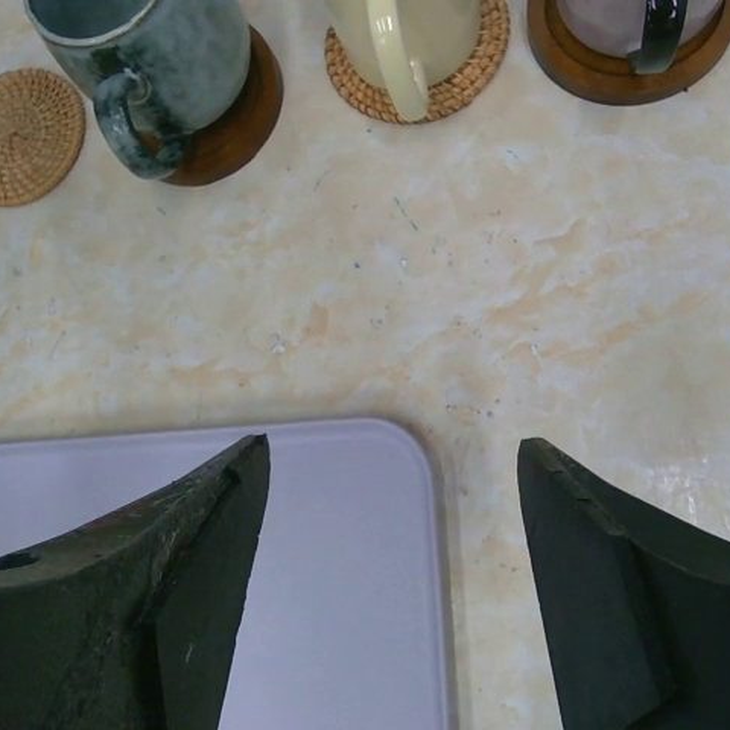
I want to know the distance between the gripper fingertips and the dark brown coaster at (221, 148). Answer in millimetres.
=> 270 millimetres
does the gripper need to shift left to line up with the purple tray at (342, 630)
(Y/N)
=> Y
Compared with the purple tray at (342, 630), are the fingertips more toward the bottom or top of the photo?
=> top
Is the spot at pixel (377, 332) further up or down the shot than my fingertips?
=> up
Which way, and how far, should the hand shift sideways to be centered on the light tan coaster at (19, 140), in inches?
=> 10 inches left
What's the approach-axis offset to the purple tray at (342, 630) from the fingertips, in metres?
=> 0.01 metres
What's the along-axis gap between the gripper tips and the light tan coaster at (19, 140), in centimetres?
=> 28 centimetres
